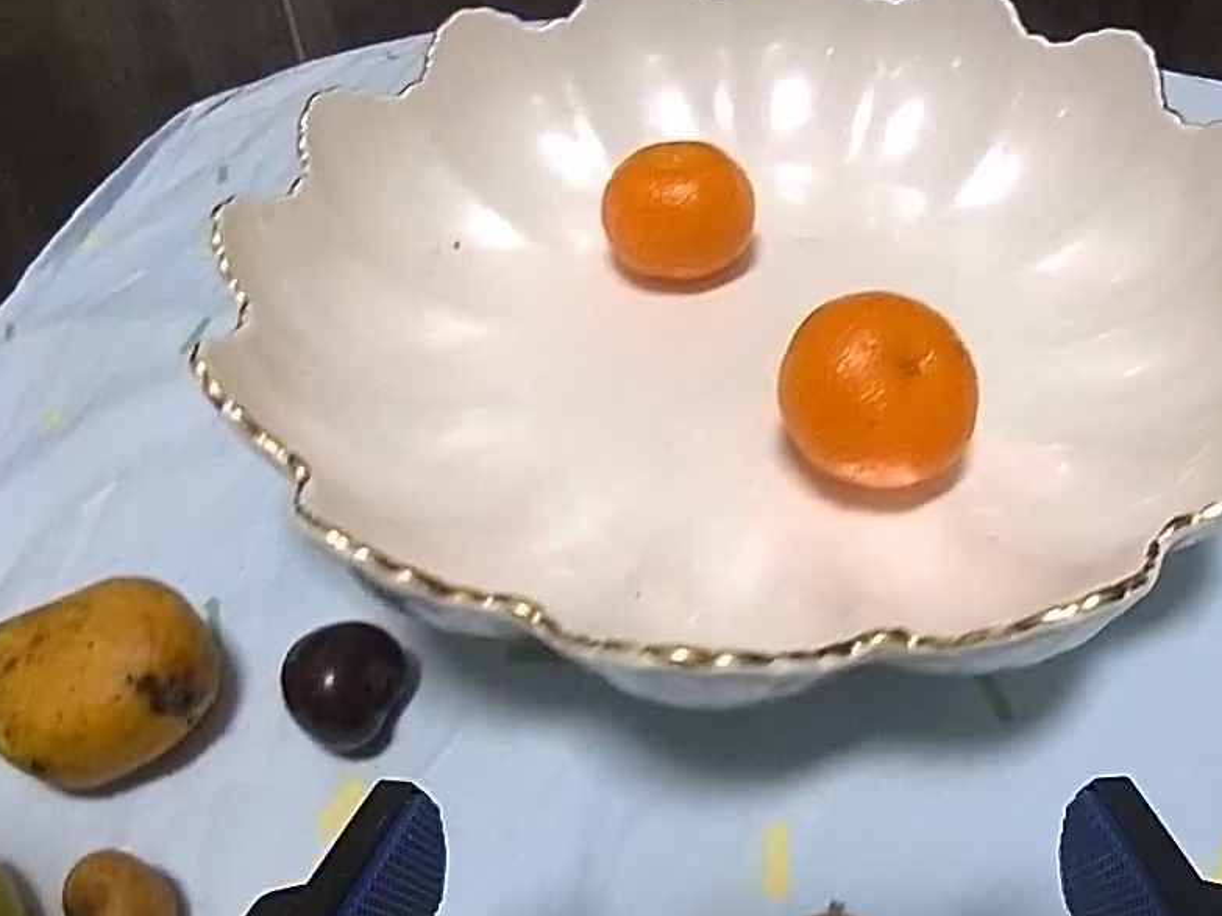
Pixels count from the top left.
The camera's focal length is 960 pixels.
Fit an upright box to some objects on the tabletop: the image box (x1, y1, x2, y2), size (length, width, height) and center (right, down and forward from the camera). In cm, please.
dark blueberry: [281, 621, 418, 757], [2.8, 2.2, 2.1], [-5.9, 5.2, 20.3] cm

